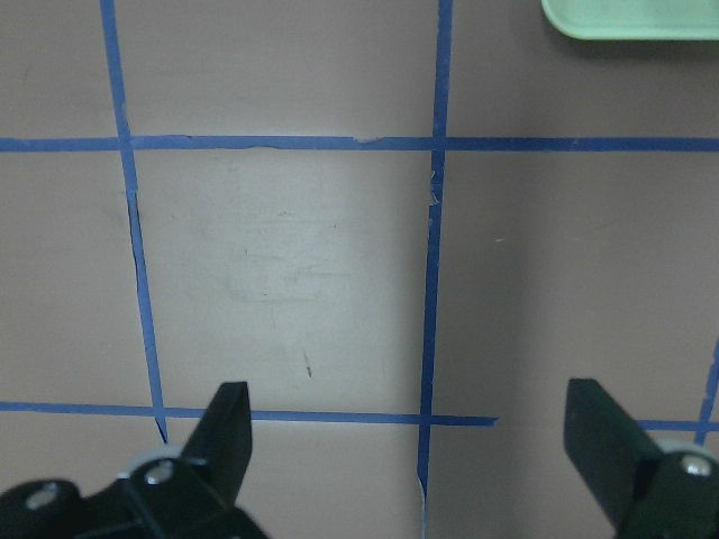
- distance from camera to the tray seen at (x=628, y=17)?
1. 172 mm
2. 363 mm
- 2
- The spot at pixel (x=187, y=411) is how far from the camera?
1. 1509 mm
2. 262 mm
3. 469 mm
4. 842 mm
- 3
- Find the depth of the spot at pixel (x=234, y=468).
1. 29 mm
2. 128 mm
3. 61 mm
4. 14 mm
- 2
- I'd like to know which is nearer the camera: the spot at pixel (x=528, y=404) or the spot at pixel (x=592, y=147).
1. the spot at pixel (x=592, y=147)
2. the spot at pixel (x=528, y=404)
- 1
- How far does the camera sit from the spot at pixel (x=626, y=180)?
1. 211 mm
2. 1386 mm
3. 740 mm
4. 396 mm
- 4
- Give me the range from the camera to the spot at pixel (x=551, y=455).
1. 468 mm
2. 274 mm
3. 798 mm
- 1
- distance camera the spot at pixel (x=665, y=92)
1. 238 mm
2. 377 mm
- 2
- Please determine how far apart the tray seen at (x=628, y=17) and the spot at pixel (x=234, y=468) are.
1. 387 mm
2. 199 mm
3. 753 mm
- 1
